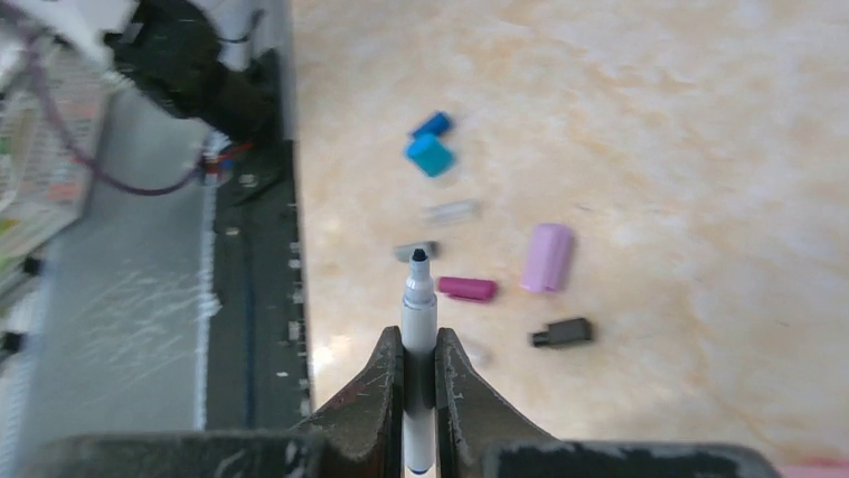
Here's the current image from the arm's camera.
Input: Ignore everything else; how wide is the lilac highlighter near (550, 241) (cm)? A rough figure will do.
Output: The real width of the lilac highlighter near (550, 241) is roughly 2 cm.
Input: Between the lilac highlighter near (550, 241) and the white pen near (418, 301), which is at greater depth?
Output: As for the lilac highlighter near (550, 241) and the white pen near (418, 301), the farther away is the lilac highlighter.
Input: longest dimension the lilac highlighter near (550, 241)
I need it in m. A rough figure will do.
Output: The maximum extent of the lilac highlighter near (550, 241) is roughly 0.04 m.
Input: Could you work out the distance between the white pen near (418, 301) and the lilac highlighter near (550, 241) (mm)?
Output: The direct distance between the white pen near (418, 301) and the lilac highlighter near (550, 241) works out to 180 mm.
